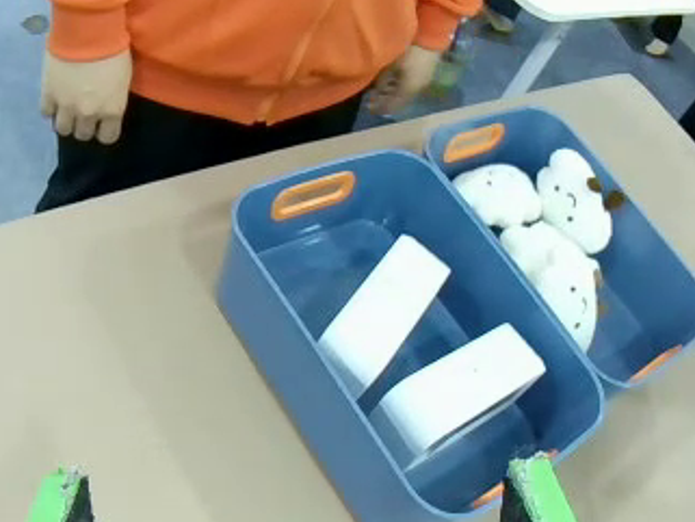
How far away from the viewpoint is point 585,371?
58.4cm

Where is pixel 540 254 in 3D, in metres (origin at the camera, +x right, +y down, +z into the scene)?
(0.175, -0.006, 0.696)

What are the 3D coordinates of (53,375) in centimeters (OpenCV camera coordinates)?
(-20.8, 8.1, 52.5)

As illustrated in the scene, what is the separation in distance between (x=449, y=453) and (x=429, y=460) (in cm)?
2.0

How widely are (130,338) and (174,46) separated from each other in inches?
9.78

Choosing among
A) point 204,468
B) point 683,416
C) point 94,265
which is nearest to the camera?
point 204,468

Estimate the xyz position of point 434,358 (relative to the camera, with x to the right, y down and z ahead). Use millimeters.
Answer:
(73, 81, 648)

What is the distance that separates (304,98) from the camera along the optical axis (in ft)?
2.530

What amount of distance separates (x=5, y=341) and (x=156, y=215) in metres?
0.171

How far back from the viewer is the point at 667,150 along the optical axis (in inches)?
39.94

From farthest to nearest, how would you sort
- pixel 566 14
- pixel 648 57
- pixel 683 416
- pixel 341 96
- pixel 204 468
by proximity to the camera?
pixel 648 57 > pixel 566 14 > pixel 341 96 > pixel 683 416 > pixel 204 468

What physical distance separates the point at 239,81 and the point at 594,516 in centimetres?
49.1

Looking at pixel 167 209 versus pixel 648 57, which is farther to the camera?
pixel 648 57

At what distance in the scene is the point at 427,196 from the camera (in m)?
0.664

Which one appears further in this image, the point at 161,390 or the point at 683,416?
the point at 683,416

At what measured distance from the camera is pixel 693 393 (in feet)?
2.477

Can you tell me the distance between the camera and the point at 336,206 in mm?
662

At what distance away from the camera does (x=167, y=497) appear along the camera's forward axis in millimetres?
506

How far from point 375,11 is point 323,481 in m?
0.402

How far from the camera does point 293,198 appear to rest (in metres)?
0.610

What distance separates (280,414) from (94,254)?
192 mm

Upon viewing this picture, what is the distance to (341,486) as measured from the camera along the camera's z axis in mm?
542

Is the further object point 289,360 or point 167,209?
point 167,209
